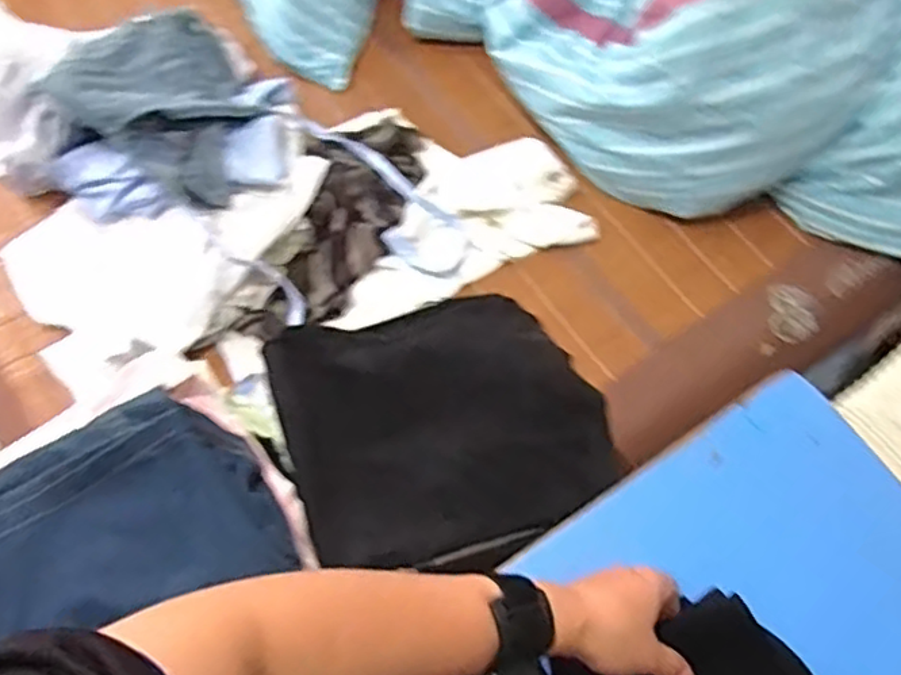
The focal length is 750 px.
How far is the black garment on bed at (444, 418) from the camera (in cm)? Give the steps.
Edges: (283, 441), (614, 441)
Actual size ≈ 33.0 cm
Apparent size = 614 − 283 = 331 px
Distance = focal length × actual size / apparent size = 750 × 33.0 / 331 = 74.8 cm
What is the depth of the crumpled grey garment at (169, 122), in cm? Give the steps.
Edges: (51, 68), (241, 182)
Actual size ≈ 29.8 cm
Apparent size = √((241 − 51)² + (182 − 68)²) = 222 px
Distance = focal length × actual size / apparent size = 750 × 29.8 / 222 = 100.7 cm
